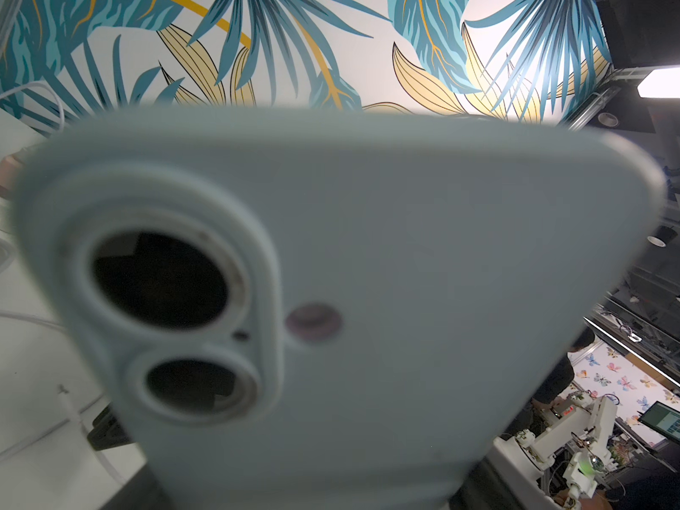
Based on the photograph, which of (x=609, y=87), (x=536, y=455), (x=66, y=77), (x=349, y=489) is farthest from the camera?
(x=536, y=455)

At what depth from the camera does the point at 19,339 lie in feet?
0.881

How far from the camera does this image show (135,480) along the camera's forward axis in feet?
0.177

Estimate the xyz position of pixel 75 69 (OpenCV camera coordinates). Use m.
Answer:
(-0.497, -0.325, 0.505)

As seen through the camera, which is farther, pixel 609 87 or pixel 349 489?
pixel 609 87

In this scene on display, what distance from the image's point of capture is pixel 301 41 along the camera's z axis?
0.564 meters

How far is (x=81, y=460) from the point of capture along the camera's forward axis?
24.3 cm

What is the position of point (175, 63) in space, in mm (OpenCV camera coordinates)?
(-320, -347, 535)

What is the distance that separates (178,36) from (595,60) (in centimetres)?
94.5

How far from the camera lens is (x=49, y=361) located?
0.275 metres

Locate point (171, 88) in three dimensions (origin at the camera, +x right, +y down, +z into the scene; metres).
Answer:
(-0.339, -0.312, 0.550)

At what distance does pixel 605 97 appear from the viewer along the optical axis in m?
0.755

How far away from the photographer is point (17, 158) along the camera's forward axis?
1.045 ft

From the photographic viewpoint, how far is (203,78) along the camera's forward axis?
1.822ft

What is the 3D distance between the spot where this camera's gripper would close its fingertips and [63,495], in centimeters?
28.9

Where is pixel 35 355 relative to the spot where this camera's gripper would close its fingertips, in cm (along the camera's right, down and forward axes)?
(-30.0, 4.5, 17.4)

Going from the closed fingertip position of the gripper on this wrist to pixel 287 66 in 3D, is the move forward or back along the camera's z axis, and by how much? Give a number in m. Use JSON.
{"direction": "forward", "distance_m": 0.483}

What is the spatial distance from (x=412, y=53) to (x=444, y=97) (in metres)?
0.120

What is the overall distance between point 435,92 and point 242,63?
42.5 centimetres

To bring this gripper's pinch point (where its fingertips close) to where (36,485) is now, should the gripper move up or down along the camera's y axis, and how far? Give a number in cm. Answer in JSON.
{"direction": "down", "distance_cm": 12.2}

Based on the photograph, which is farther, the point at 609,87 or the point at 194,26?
the point at 609,87

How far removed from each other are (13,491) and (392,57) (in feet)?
2.564

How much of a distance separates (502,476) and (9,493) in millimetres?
340

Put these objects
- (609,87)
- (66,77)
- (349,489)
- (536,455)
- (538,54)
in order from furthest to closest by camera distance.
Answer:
(536,455) → (609,87) → (538,54) → (66,77) → (349,489)

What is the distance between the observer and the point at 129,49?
511mm

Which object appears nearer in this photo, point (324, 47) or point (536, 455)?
point (324, 47)

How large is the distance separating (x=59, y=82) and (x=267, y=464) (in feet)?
2.522
